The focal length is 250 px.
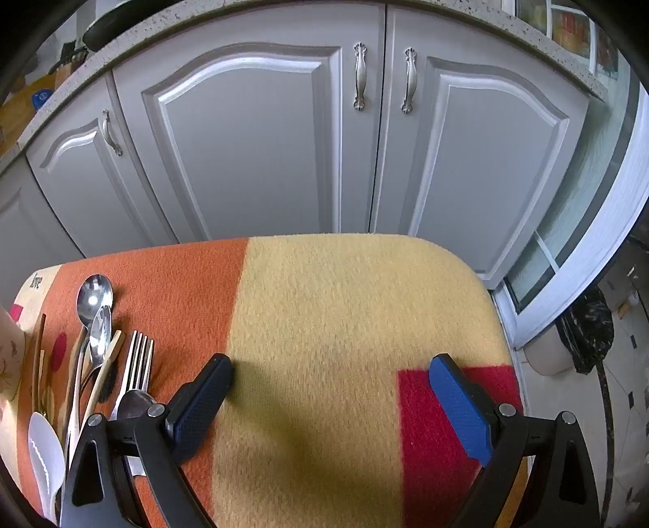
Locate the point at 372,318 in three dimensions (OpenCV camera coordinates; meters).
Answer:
(0.024, 0.016, 0.128)

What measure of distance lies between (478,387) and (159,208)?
0.592 metres

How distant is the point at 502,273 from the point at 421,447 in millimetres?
718

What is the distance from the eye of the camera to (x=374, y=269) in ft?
0.482

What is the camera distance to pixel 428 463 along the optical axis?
84 mm

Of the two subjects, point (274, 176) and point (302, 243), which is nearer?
point (302, 243)

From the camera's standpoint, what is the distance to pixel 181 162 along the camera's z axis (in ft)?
1.170

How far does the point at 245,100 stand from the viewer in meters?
0.282

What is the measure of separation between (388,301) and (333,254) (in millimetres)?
45

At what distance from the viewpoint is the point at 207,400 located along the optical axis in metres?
0.084

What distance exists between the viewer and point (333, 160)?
0.376 metres

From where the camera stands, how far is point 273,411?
10.1cm

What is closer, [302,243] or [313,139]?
[302,243]

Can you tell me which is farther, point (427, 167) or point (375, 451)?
point (427, 167)

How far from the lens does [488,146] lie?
0.321 m

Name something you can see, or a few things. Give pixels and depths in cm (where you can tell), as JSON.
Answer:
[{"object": "black bag", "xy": [588, 333]}, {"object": "white spoon", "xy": [44, 459]}, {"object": "fork", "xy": [137, 361], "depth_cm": 10.3}, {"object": "yellow cloth", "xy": [344, 324], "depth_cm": 12.7}, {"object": "spoons", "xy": [95, 300]}]

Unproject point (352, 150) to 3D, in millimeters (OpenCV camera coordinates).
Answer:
(42, -223, 360)
